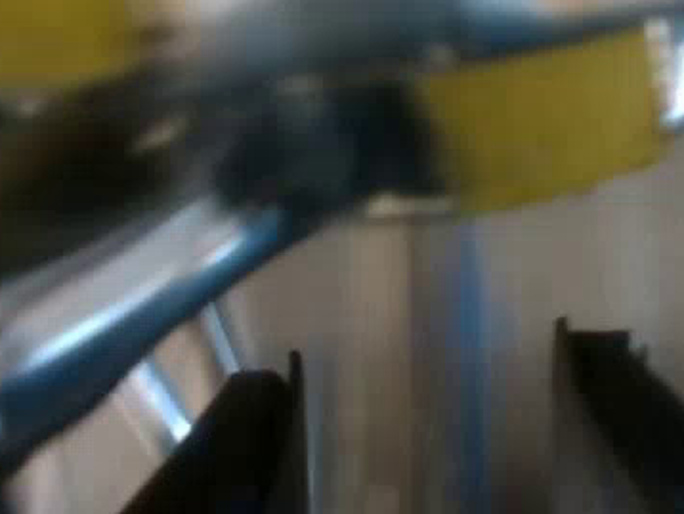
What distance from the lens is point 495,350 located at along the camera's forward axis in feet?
0.621

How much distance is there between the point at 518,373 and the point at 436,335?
0.015 m

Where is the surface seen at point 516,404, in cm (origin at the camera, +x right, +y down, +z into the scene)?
(2.9, 2.4, 19.2)

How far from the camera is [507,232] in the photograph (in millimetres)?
182

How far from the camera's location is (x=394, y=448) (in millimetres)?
200

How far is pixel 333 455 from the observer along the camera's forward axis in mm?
202

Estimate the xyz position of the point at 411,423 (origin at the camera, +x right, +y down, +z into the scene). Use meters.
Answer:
(0.012, 0.028, 0.197)

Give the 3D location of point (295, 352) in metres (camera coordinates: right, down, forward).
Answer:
(-0.008, 0.016, 0.195)

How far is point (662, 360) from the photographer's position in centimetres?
18.5

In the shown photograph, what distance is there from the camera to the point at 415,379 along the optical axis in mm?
194

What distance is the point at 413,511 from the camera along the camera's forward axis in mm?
204

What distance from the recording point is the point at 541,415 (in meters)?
0.191

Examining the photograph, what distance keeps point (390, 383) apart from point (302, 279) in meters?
0.023

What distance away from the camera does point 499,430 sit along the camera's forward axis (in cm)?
19.5

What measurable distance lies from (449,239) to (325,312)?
0.96 inches
